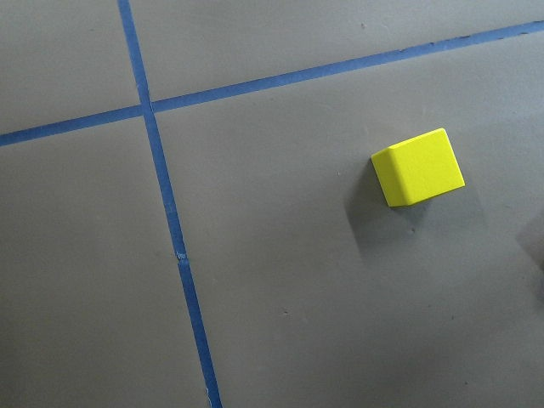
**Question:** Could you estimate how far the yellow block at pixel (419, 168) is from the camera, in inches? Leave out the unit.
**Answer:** 12.1

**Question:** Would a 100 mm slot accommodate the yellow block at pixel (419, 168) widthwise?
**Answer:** yep

